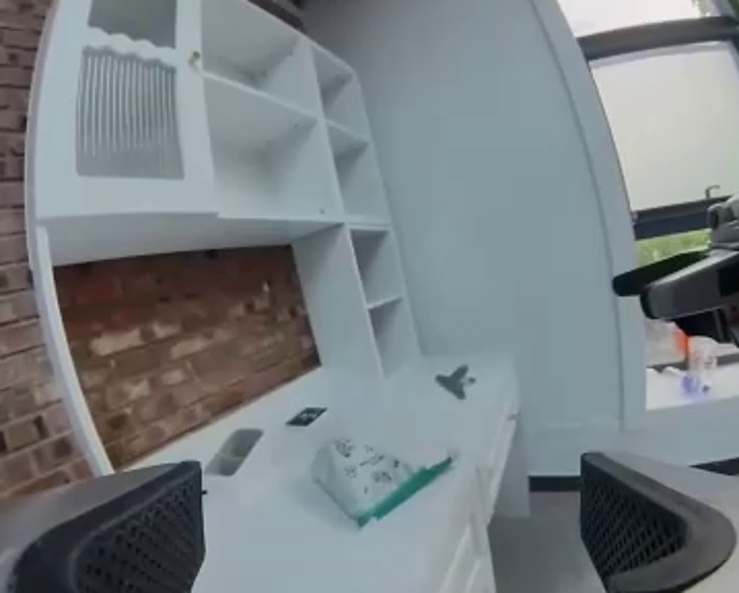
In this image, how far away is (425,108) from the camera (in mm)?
1115

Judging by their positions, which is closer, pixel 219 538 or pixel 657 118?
pixel 219 538

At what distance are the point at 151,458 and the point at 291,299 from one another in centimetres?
67.3

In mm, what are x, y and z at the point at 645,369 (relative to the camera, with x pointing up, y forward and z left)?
(-264, 895, -1022)

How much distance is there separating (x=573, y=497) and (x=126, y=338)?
1.693 metres

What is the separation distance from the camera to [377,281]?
3.902ft

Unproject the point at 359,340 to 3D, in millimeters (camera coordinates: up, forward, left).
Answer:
(-134, 938, 32)

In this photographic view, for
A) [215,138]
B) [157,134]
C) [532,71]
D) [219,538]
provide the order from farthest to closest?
1. [532,71]
2. [215,138]
3. [157,134]
4. [219,538]

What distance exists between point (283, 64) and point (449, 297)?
1.013 m

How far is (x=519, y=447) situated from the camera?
1046 mm

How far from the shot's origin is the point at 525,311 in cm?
106.0

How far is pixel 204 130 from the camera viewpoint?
525mm

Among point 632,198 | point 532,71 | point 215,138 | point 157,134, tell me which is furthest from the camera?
point 632,198

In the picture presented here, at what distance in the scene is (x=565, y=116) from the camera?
2.984 ft

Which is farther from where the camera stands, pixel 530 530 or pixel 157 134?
pixel 530 530

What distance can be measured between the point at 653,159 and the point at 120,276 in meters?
1.906

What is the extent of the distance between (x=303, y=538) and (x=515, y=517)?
3.775 ft

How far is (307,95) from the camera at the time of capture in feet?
2.853

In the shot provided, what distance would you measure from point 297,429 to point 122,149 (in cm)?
70.0

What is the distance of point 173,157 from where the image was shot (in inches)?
18.76

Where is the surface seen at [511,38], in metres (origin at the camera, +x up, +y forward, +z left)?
(1.001, 0.934, -0.523)

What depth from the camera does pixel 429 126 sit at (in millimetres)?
1117

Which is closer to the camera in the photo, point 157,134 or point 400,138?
point 157,134
